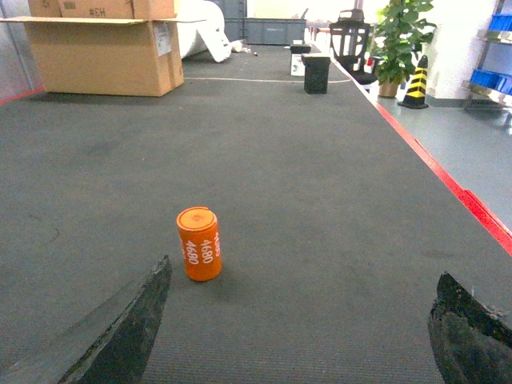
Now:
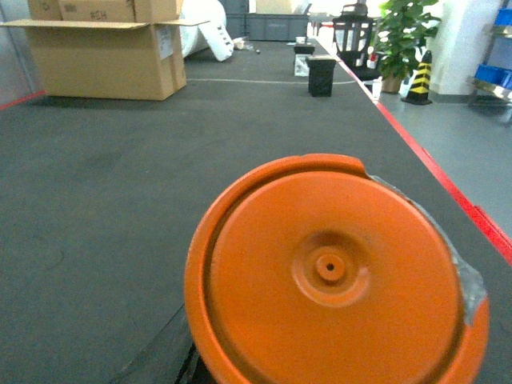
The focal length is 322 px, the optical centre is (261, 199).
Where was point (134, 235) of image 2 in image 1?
[128, 215]
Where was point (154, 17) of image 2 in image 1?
[153, 14]
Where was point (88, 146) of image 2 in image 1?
[85, 136]
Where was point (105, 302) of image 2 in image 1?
[98, 273]
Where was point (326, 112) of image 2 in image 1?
[321, 107]
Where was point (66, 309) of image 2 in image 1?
[60, 279]
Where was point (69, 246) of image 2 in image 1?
[64, 224]
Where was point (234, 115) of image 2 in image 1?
[230, 110]
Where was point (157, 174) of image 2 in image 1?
[152, 161]
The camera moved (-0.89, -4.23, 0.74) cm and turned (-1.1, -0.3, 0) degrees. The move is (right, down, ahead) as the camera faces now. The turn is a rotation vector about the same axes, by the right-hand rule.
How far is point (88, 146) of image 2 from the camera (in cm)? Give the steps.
In image 1: (85, 136)
Lens distortion: small
With the camera's turn undone = (85, 136) rotated by (1.1, 0.3, 0) degrees = (86, 130)
Disparity in y = 130 - 146 = -16 px
Pixels from centre = 130 - 199 = -69 px
Depth = (focal length * move down - pixels from centre * move ahead) / disparity = (322 * (-4.23) - (-69) * 0.74) / (-16) = (-1362.06 - (-51.06)) / (-16) = -1311 / (-16) = 81.9 cm
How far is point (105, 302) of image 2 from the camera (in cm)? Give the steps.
In image 1: (98, 273)
Lens distortion: small
With the camera's turn undone = (98, 273) rotated by (1.1, 0.3, 0) degrees = (101, 266)
Disparity in y = 266 - 302 = -36 px
Pixels from centre = 266 - 199 = 67 px
Depth = (focal length * move down - pixels from centre * move ahead) / disparity = (322 * (-4.23) - 67 * 0.74) / (-36) = (-1362.06 - 49.58) / (-36) = -1411.64 / (-36) = 39.2 cm
